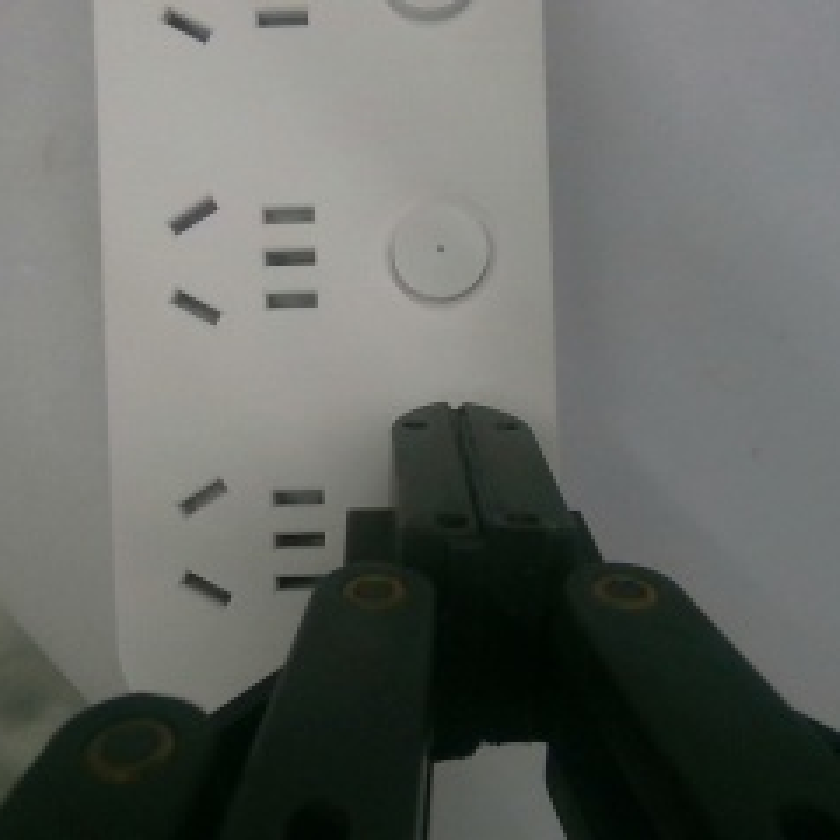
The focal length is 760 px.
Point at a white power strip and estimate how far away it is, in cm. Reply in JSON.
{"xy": [327, 162], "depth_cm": 11.3}
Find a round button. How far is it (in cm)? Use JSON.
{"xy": [439, 246], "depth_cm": 11.1}
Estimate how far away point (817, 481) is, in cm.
14.3
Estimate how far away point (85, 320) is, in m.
0.14
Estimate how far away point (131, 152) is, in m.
0.11
